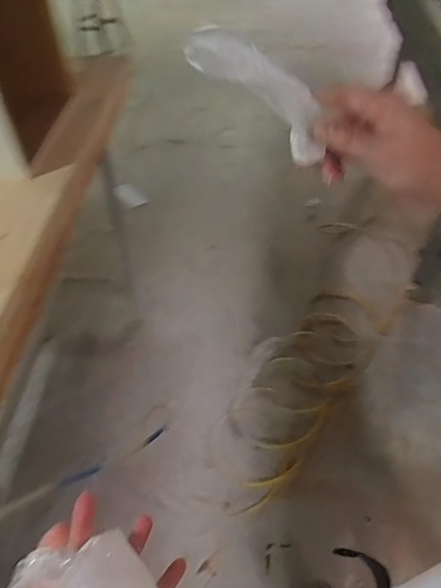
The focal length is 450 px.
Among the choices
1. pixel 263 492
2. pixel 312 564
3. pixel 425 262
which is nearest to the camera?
pixel 312 564

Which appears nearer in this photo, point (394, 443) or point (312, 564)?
point (312, 564)

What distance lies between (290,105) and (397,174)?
0.307ft

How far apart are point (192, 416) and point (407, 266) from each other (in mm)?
1025

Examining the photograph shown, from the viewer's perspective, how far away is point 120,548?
358 millimetres

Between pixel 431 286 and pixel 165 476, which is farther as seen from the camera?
pixel 431 286

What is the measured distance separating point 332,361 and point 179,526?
75.0cm

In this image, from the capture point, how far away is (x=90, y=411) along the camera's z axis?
1515 millimetres

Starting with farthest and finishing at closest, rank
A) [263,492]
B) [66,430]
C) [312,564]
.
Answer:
[66,430] → [263,492] → [312,564]

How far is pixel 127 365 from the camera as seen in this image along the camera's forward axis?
1615 mm

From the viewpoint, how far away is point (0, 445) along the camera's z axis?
1.368 metres

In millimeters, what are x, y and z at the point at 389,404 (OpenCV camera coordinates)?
(571, 374, 1517)

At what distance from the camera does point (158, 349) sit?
1.662m

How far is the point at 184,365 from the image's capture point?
1647mm

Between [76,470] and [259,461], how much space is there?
574mm

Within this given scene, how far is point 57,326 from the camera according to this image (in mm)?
1745

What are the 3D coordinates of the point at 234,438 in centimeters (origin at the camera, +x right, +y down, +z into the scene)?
(4.5, 45.7, 142.1)

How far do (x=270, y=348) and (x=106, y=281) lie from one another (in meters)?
0.715

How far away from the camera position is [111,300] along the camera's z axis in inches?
72.47

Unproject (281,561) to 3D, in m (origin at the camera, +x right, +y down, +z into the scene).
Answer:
(0.163, 0.713, 1.201)

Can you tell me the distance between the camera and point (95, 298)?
1824 millimetres

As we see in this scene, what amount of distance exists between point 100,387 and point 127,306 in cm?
40.5

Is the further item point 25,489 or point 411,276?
point 411,276
